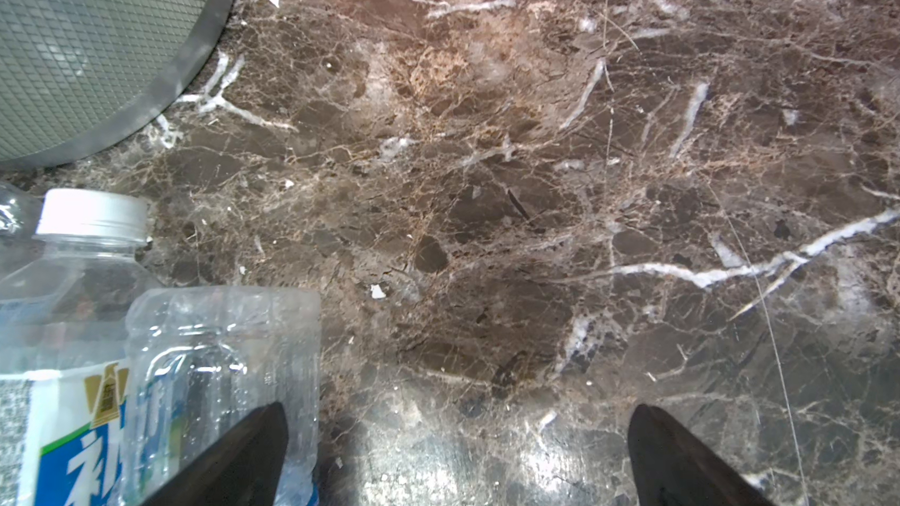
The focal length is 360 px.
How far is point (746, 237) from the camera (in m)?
0.17
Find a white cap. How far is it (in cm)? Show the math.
Position in the image: (79, 213)
Opposite edges: (91, 236), (94, 190)
Span in the image = √((94 - 91)² + (236 - 190)²) = 46 px
Physical span ≈ 1.7 cm
Distance = focal length · physical span / span in the image = 360 · 1.7 / 46 = 13.3 cm
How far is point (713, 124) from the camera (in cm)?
18.2
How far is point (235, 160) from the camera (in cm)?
18.3
